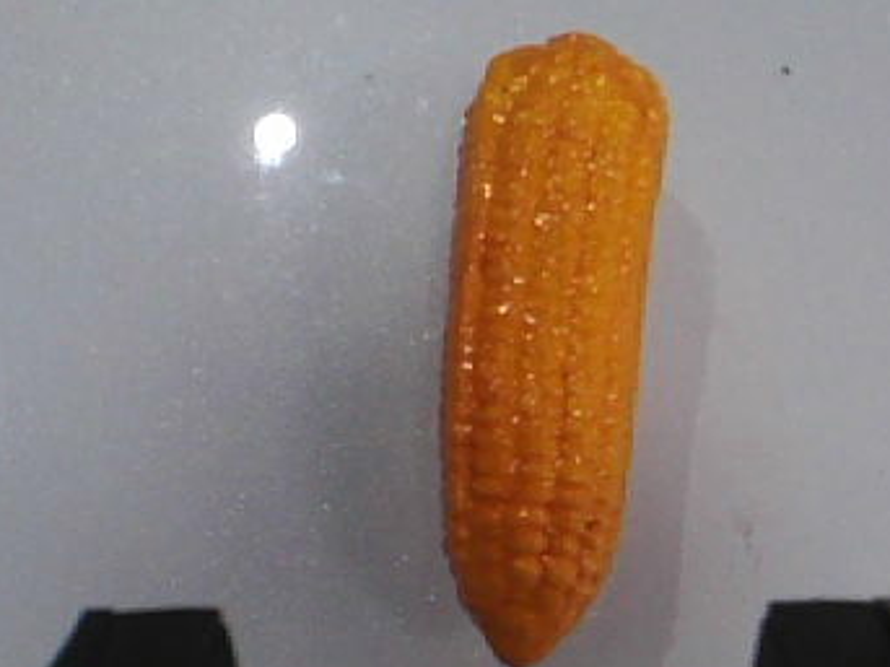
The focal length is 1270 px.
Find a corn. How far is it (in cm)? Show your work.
Pixel: (566, 120)
Edge pixels: (507, 662), (575, 35)
Size in pixels = sqrt((575 - 507)**2 + (662 - 35)**2) = 631 px
Actual size ~ 13.5 cm
Distance from the camera = focal length * actual size / size in pixels = 1270 * 13.5 / 631 = 27.2 cm
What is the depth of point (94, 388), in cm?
30.7
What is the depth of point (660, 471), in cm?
28.9
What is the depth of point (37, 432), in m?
0.304
